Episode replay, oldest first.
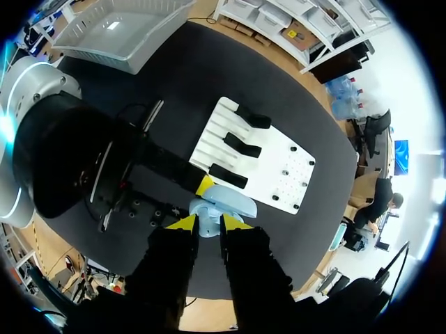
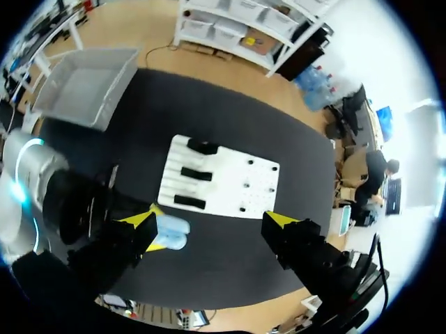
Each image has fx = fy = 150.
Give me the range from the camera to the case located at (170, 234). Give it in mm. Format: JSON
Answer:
{"estimate_mm": 158}
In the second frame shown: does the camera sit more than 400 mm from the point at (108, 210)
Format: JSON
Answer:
{"estimate": false}
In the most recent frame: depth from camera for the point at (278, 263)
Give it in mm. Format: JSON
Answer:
{"estimate_mm": 355}
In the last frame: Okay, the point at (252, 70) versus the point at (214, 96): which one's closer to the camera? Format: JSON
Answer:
{"estimate": "point at (214, 96)"}
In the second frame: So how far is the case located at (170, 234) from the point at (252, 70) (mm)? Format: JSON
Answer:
{"estimate_mm": 1792}
